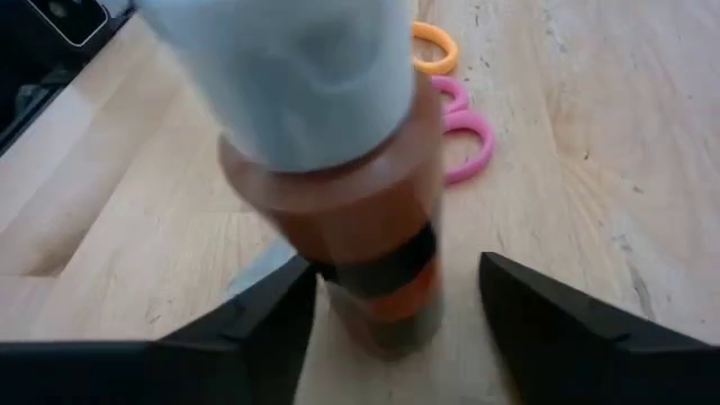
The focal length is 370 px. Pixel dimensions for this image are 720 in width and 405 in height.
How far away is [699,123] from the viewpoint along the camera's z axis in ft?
0.439

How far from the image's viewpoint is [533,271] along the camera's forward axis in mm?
90

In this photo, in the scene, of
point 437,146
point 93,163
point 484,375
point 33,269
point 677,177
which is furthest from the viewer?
point 93,163

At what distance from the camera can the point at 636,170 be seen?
128mm

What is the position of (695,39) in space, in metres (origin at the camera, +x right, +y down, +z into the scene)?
(0.146, -0.072, 0.159)

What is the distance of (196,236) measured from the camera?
15.1 centimetres

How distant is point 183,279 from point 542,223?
133 mm

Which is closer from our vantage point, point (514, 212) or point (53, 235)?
point (514, 212)

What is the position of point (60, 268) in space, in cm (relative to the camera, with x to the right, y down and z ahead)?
(-13.1, 2.8, 15.6)

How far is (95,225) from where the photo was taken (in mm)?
167

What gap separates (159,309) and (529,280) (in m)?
0.126

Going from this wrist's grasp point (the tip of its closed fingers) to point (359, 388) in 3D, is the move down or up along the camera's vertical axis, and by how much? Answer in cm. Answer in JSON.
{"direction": "down", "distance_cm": 3.5}

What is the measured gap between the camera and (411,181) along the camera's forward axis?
0.170 feet

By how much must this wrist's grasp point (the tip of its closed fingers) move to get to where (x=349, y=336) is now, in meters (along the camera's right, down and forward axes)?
(-0.015, 0.023, 0.005)

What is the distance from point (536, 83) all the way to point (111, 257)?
20.0cm

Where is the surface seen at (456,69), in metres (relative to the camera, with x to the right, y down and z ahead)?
(0.046, -0.066, 0.179)

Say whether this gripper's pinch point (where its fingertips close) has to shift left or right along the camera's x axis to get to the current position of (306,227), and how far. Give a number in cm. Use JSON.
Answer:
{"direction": "left", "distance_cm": 1.9}

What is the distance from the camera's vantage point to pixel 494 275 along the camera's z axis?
95mm

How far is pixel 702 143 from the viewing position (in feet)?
0.422

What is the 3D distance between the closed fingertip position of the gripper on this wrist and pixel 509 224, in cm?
4.5

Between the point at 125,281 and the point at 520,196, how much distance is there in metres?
0.156

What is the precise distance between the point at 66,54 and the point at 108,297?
0.196 meters

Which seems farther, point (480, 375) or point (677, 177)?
point (677, 177)

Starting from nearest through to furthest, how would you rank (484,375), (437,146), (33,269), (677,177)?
(437,146), (484,375), (677,177), (33,269)

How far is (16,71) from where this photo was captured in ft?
0.765

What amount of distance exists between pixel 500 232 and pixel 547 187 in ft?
0.085

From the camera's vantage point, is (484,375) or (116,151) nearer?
(484,375)
